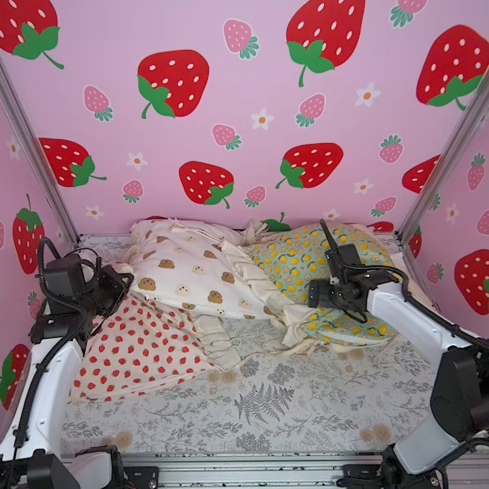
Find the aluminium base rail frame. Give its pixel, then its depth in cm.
(311, 484), 76.9 cm
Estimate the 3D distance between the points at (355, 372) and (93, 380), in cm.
67.5
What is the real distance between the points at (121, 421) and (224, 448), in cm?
26.0
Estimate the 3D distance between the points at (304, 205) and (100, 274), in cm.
76.2
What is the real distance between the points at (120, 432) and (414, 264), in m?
1.08
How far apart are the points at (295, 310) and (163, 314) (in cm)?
35.8
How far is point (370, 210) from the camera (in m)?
1.22
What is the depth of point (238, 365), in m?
0.93
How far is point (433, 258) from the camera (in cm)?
109.4
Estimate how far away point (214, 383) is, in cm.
90.8
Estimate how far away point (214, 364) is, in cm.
91.3
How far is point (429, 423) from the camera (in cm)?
55.4
